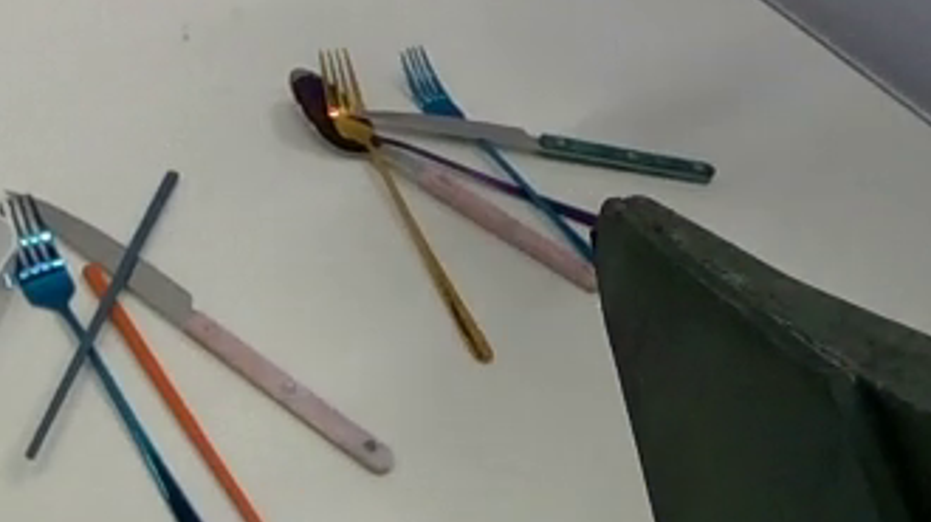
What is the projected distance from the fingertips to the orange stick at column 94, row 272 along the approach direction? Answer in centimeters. The orange stick at column 94, row 272 is 19.3 centimeters ahead.
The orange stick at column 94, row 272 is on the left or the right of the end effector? Going by the photo, left.
